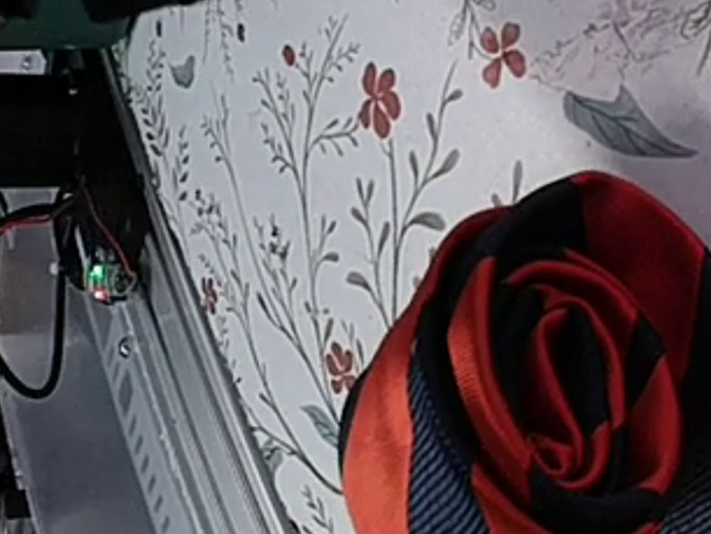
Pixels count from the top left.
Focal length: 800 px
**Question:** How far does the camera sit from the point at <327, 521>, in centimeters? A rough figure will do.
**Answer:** 24cm

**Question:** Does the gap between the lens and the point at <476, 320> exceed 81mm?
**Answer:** yes

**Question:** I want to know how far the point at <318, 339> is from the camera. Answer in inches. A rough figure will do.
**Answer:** 9in

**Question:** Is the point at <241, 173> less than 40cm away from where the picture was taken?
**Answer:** yes

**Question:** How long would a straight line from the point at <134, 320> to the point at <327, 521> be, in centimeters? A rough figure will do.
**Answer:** 18cm

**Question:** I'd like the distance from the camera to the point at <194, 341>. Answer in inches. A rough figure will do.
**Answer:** 13in

